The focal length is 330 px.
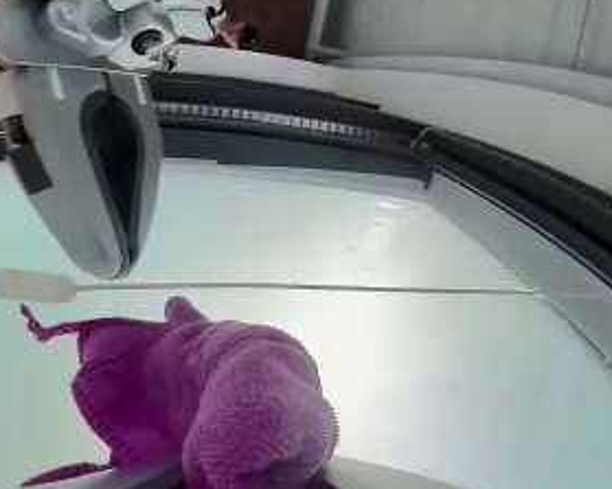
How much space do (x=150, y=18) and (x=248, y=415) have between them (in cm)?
16.9

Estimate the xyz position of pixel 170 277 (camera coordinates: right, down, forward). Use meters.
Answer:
(-0.097, 0.022, 0.223)

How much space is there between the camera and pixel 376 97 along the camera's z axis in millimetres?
2240

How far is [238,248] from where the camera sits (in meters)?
0.277

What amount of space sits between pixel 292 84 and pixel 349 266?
2970mm

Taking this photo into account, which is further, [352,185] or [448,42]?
[448,42]

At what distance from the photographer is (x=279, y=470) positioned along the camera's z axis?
0.065 metres

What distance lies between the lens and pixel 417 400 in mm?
169

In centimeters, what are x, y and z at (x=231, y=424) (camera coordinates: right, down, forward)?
(-1.7, 4.1, 6.8)

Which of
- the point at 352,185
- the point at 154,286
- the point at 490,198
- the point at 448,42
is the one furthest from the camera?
the point at 448,42

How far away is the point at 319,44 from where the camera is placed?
3293 mm

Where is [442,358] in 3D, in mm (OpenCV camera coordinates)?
(91, 73, 205)

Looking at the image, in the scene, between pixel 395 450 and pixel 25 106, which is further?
pixel 395 450

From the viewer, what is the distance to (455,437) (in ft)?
0.492

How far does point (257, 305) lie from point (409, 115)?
1937 millimetres

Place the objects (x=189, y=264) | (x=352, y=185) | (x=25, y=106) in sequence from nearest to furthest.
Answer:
(x=25, y=106) < (x=189, y=264) < (x=352, y=185)

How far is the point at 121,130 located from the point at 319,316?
0.165 meters

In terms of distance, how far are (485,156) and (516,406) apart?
0.350 metres

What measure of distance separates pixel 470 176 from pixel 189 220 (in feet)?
1.170

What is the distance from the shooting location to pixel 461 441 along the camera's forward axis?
148 mm

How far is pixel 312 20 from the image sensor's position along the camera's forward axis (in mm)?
3273

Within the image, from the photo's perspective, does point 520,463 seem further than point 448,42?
No

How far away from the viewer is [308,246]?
0.307 m
